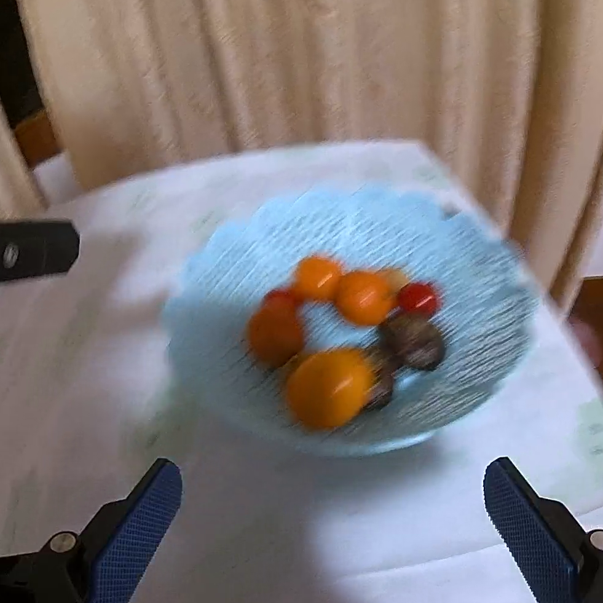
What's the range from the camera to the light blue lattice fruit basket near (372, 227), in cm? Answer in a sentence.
The light blue lattice fruit basket near (372, 227) has a depth from the camera of 28.0 centimetres.
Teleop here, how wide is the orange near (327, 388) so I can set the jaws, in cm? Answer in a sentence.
The orange near (327, 388) has a width of 4.3 centimetres.
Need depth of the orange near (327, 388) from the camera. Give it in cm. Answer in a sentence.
From the viewpoint of this photo, the orange near (327, 388) is 17.3 centimetres away.
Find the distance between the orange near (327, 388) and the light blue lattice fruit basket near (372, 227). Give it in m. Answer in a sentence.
The segment joining the orange near (327, 388) and the light blue lattice fruit basket near (372, 227) has a length of 0.161 metres.
